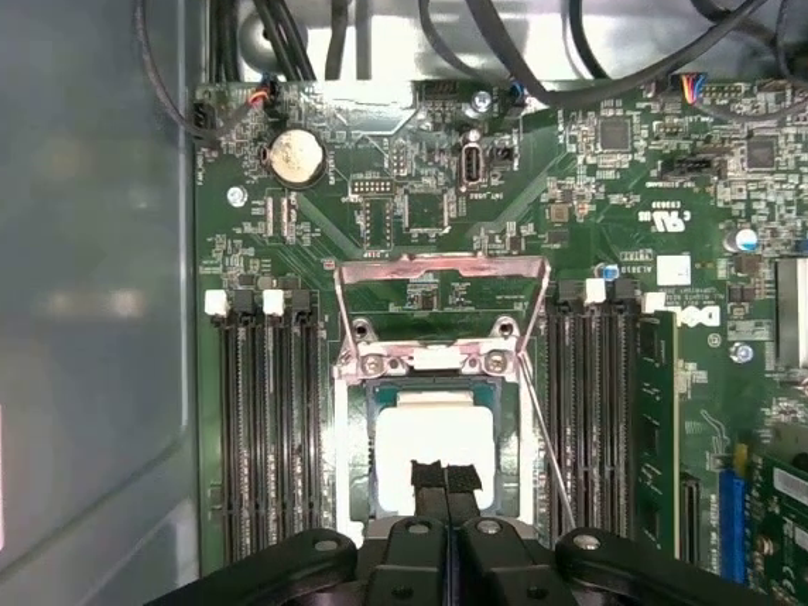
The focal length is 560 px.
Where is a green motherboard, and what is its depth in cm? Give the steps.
Position in the image: (437, 218)
Opposite edges: (198, 324), (805, 340)
Apparent size = √((805 - 198)² + (340 - 324)²) = 607 px
True size ≈ 23.1 cm
Depth = focal length × true size / apparent size = 560 × 23.1 / 607 = 21.3 cm
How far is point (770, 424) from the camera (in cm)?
21.9
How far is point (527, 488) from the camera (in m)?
0.216
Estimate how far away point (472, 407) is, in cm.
21.0
